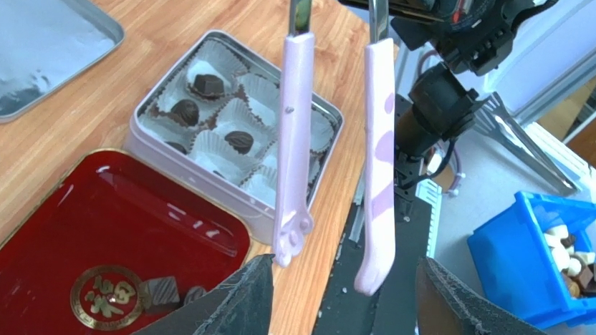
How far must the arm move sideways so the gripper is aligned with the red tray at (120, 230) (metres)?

0.20 metres to the left

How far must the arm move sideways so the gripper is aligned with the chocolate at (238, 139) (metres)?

0.12 metres to the left

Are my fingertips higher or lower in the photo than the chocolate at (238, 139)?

lower

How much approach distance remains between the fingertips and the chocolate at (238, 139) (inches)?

12 inches

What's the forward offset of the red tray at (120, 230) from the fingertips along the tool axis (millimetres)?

162 millimetres

